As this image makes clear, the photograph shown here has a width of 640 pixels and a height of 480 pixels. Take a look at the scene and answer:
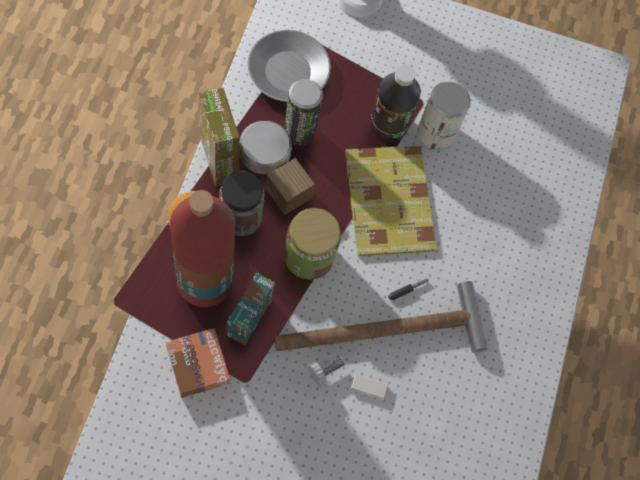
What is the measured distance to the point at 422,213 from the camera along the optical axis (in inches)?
64.66

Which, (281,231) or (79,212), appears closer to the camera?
(281,231)

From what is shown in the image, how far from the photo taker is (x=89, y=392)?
88.62 inches

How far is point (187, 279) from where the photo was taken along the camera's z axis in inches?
57.42

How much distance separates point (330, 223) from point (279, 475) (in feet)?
1.250

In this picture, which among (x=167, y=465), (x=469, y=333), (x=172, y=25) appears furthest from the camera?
(x=172, y=25)

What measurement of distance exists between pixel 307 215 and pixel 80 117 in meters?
1.176

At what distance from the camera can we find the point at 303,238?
1.497 metres

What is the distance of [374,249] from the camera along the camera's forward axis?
161.1 cm

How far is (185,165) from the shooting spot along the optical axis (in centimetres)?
247.7

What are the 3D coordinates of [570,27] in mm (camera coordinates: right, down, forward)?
(682, -579, 2730)

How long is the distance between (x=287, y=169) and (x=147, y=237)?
884 millimetres

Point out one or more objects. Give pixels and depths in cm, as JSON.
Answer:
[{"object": "jar", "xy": [312, 243], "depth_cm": 149.5}, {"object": "block", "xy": [369, 387], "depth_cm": 152.5}]

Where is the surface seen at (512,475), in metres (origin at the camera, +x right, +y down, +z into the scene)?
(0.290, 0.354, 1.508)

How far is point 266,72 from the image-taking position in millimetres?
1719

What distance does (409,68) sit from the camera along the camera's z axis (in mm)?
1556

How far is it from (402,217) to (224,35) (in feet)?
3.841

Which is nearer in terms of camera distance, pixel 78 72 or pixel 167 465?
pixel 167 465
